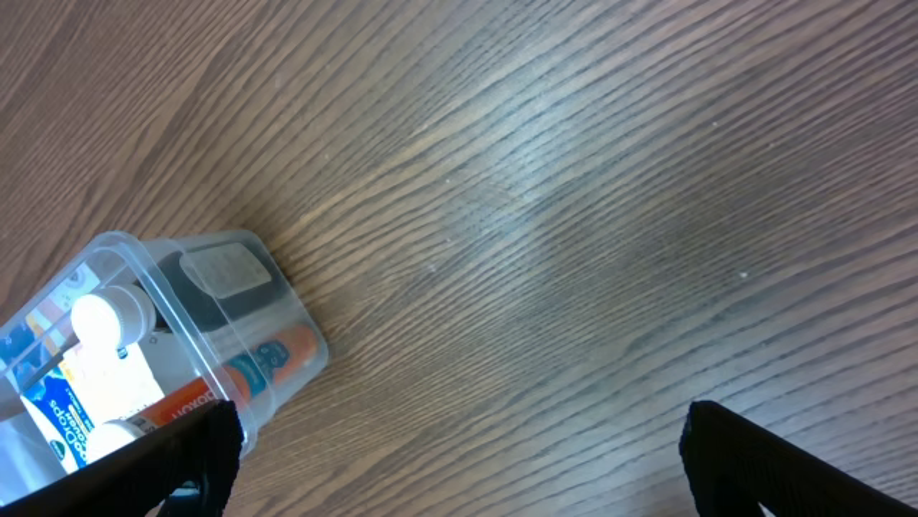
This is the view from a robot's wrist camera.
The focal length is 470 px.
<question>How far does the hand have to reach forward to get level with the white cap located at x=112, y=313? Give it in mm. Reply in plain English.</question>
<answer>Counting only the direction the gripper points, the white cap located at x=112, y=313 is ahead of the jaw tips by 110 millimetres.</answer>
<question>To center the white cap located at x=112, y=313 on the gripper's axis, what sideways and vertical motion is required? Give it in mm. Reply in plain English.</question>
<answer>The alignment correction needed for the white cap located at x=112, y=313 in the tool frame is 159 millimetres left and 41 millimetres down.</answer>
